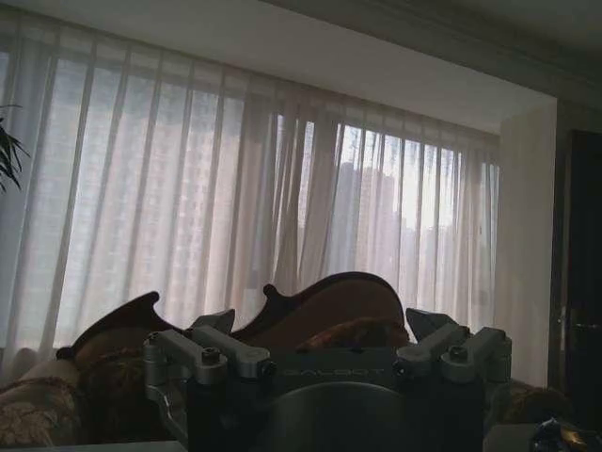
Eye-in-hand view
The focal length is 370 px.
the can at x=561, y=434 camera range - 51.7 cm
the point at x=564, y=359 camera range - 201.3 cm
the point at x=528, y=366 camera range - 223.6 cm
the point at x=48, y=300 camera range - 209.4 cm
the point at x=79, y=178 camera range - 218.7 cm
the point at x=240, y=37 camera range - 202.2 cm
